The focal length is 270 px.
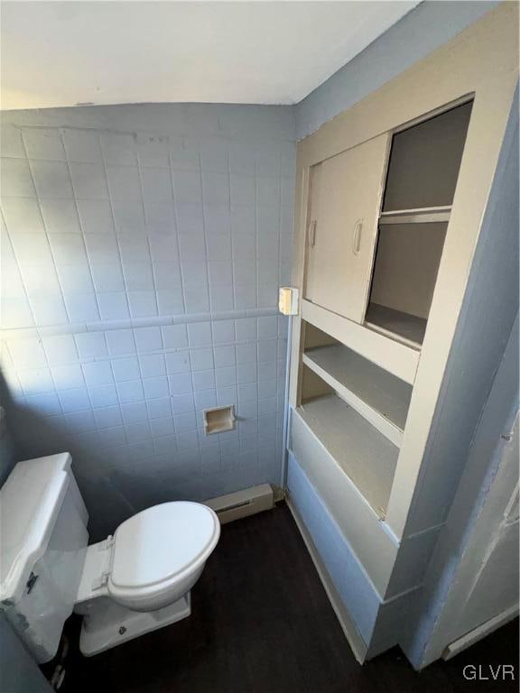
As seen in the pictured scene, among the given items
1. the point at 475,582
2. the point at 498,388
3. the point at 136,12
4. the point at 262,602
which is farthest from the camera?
the point at 262,602

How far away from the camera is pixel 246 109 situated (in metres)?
1.06

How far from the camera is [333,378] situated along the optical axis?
1.17 meters

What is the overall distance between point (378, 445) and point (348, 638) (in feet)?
2.73

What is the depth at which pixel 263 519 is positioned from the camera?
1.71 metres

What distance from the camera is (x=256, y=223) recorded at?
1.20m

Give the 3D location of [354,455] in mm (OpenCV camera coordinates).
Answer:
(404, 466, 1170)

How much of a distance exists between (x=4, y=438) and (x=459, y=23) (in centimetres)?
182

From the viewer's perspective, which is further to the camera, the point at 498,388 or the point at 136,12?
the point at 498,388

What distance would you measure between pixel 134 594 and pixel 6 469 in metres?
0.70

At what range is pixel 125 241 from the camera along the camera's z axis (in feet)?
3.52

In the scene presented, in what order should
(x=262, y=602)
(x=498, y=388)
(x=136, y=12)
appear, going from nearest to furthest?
(x=136, y=12) < (x=498, y=388) < (x=262, y=602)

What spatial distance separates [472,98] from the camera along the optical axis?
541 millimetres

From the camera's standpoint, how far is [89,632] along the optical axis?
47.1 inches

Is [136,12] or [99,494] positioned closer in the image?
[136,12]

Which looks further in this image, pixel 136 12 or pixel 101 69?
pixel 101 69

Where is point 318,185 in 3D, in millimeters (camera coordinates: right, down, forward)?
(230, -637, 1078)

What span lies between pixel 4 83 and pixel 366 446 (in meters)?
1.70

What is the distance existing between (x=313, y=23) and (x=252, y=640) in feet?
6.94

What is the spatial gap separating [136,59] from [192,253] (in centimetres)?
58

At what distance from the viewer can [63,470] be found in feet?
3.63

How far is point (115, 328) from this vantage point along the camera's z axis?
1.16 metres

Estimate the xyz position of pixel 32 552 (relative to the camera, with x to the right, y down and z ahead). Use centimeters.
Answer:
(-67, 61, 81)
